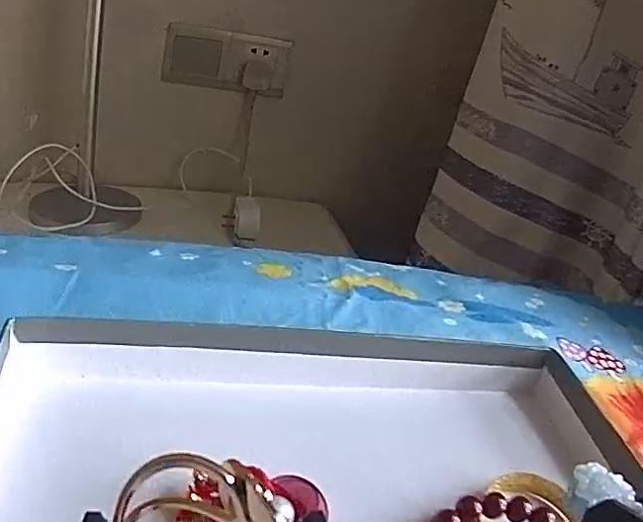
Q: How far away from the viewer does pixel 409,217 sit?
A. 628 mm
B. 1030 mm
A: B.
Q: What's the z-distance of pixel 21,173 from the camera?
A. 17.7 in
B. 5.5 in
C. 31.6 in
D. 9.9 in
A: C.
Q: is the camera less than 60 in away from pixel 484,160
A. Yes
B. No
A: A.
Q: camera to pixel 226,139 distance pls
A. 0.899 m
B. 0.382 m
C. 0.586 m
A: A.
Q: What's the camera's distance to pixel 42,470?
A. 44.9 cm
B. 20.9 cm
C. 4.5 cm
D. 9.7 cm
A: B.
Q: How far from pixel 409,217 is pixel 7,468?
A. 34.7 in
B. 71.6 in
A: A.
